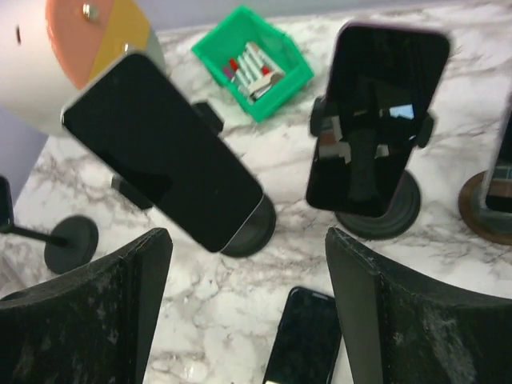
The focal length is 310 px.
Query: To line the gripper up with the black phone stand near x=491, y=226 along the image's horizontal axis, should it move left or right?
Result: Right.
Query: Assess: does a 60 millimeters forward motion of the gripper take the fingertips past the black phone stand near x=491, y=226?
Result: No.
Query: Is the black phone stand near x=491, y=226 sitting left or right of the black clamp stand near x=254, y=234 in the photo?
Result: Right.
